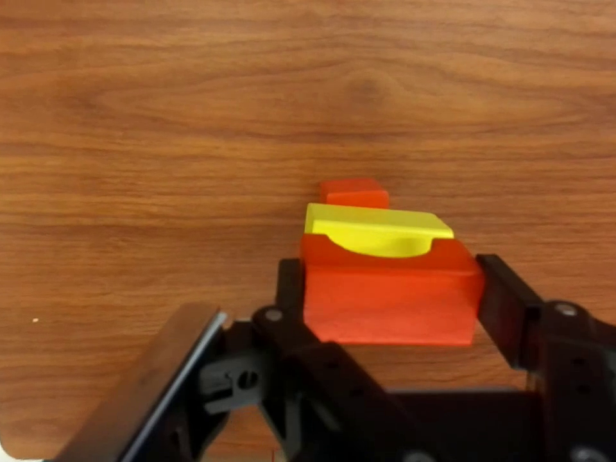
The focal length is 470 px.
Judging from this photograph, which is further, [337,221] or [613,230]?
[613,230]

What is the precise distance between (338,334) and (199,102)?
0.13m

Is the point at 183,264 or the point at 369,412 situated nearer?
the point at 369,412

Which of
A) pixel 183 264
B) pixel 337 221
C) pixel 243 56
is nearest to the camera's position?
pixel 337 221

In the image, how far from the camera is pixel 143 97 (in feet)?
0.74

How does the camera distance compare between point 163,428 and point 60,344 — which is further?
point 60,344

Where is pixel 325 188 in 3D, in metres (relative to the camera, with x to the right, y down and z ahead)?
(0.008, -0.020, 0.228)

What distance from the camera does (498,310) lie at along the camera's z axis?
143mm

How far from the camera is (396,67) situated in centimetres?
22.6

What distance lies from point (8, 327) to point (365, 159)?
21.3 cm

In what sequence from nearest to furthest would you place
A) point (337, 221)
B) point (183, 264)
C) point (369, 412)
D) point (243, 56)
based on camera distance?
point (369, 412) → point (337, 221) → point (243, 56) → point (183, 264)

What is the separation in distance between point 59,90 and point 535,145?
0.24 m

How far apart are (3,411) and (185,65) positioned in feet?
0.74

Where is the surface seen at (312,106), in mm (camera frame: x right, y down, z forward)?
(2, -61, 230)

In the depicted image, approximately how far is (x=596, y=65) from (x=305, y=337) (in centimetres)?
21.6

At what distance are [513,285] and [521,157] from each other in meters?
0.13

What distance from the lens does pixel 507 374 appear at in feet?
0.94

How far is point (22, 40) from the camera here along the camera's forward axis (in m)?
0.21

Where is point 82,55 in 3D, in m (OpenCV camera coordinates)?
(-0.104, -0.081, 0.218)

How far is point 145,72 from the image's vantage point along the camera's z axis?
0.727 ft

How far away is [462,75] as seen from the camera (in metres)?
0.23

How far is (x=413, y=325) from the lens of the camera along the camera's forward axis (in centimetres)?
15.6

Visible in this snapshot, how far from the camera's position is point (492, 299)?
0.15 m
